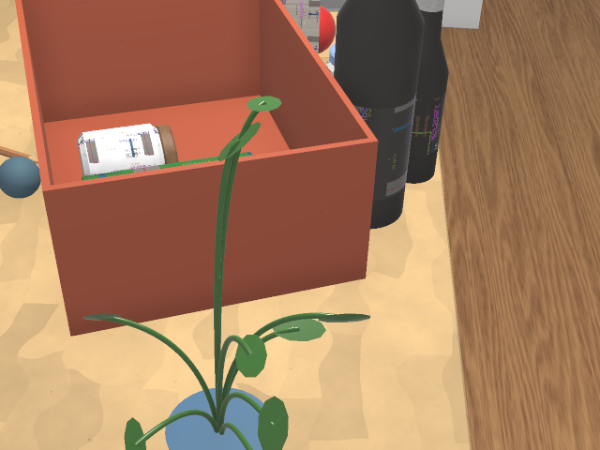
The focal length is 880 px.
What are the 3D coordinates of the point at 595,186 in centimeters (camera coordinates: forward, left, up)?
(262.7, -89.7, 11.8)

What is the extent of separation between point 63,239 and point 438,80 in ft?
1.466

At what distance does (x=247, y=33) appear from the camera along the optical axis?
3.749 ft

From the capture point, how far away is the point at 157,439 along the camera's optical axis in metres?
0.747

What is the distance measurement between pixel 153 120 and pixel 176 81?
0.061m

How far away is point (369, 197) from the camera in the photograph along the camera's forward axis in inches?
33.40

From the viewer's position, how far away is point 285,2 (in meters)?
1.143

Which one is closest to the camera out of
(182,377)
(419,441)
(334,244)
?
(419,441)

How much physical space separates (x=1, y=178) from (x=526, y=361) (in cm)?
142.4

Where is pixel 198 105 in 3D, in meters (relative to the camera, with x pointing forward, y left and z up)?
(1.178, 0.136, 0.160)

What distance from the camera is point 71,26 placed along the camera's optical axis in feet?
3.505

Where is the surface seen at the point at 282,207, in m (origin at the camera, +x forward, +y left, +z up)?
(0.823, 0.016, 0.016)

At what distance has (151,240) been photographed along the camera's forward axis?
80.0 centimetres

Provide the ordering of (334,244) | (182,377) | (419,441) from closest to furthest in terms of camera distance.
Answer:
(419,441) → (182,377) → (334,244)

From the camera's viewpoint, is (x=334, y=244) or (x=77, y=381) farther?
(x=334, y=244)

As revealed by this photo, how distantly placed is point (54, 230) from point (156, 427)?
9.67 inches

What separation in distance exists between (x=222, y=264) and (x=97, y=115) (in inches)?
25.13

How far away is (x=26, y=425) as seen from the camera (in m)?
0.757

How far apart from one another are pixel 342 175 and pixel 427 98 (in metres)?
0.213

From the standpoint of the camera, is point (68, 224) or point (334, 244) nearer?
point (68, 224)

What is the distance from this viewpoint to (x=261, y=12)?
1122 mm

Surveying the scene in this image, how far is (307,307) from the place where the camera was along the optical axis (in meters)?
0.878
